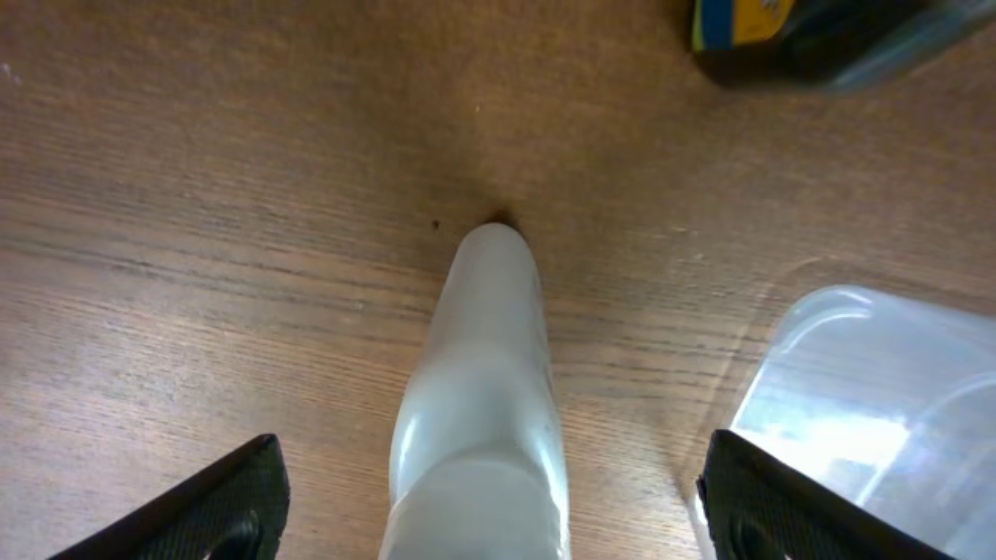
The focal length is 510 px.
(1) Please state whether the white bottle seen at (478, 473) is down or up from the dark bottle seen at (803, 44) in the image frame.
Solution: down
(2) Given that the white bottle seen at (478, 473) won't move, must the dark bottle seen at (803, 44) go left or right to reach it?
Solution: left
